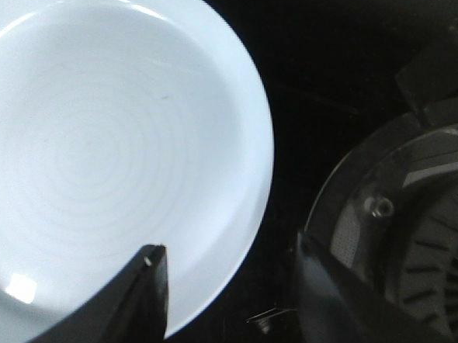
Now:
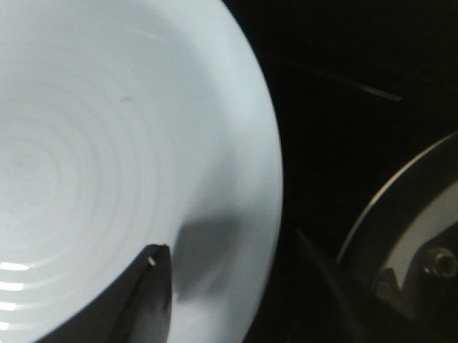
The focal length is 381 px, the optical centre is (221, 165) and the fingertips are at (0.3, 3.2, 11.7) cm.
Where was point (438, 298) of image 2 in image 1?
[380, 233]
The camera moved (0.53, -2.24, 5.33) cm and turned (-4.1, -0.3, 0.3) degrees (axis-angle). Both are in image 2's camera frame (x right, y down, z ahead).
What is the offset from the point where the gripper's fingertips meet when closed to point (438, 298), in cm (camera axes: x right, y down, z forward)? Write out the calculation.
In image 1: (380, 233)
Lens distortion: small
Without the rotation = (380, 233) rotated by (4.1, 0.3, -0.3) degrees = (381, 204)
Disparity in y = 204 - 298 = -94 px
Pixels from centre = 204 - 165 = 39 px
Depth = (focal length × move down - pixels from centre × move ahead) / disparity = (381 × (-2.24) - 39 × 5.33) / (-94) = (-853.44 - 207.87) / (-94) = -1061.31 / (-94) = 11.3 cm
Right of the camera = (x - centre x) × depth / focal length = (438 - 221) × 11.3 / 381 = 6.4 cm
Down from the camera = (y - centre y) × depth / focal length = (298 - 165) × 11.3 / 381 = 3.9 cm
From the fingertips = (right, down, depth) - fingertips = (6.4, 3.9, 11.3) - (0.3, 3.2, 11.7) = (6.1, 0.7, -0.4) cm
If I closed now, would that point be between the fingertips? no
